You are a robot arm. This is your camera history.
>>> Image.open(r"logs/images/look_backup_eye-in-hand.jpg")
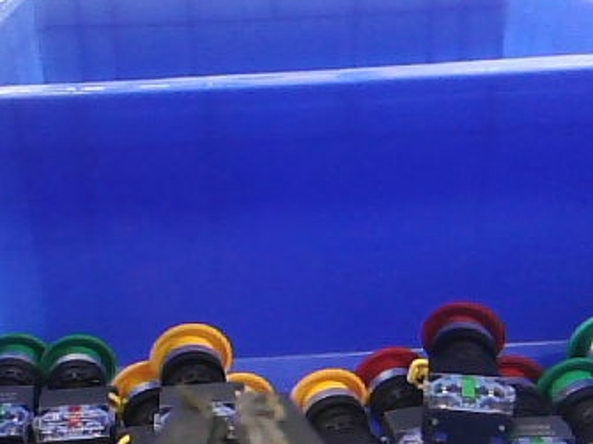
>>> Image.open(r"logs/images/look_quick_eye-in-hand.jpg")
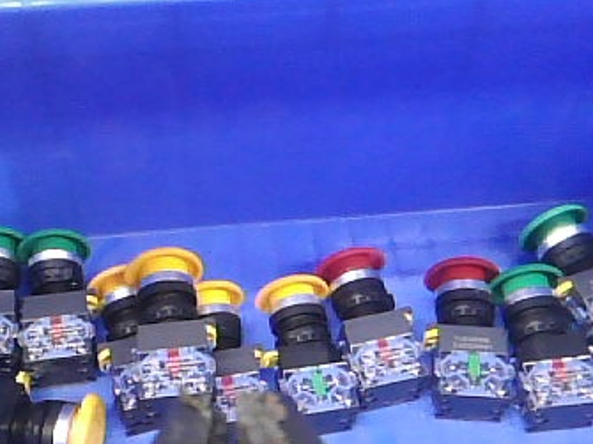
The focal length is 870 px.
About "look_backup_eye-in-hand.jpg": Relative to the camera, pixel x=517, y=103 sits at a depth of 44.4 centimeters.
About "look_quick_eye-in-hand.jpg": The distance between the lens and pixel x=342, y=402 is 41.0 centimeters.
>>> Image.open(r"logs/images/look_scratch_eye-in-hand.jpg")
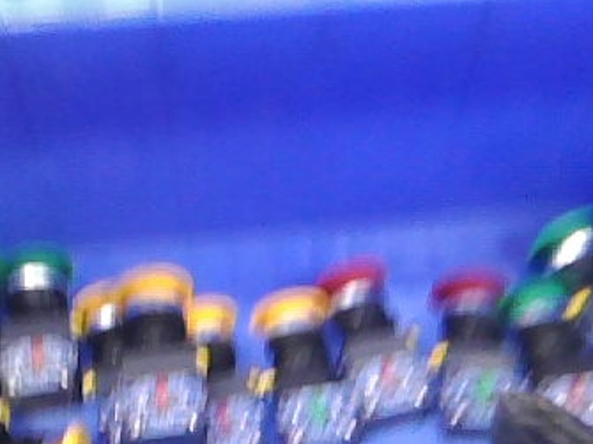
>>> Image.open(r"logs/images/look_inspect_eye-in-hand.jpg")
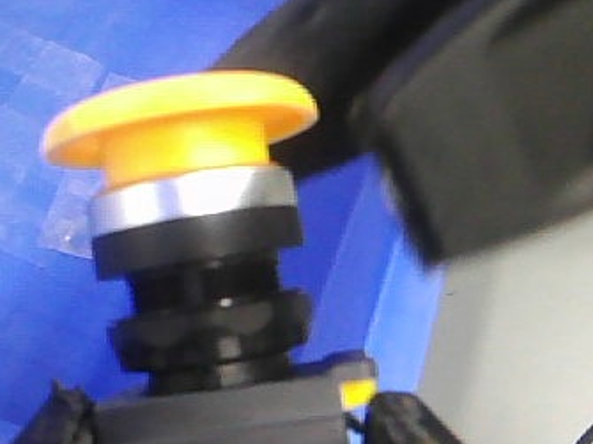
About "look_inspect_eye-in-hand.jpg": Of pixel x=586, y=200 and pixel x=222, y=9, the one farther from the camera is pixel x=222, y=9.
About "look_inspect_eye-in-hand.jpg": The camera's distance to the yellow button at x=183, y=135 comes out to 11.5 centimeters.
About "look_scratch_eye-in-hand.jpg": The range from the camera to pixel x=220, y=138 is 41.3 centimeters.
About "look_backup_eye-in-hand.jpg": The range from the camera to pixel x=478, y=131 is 44.7 centimeters.
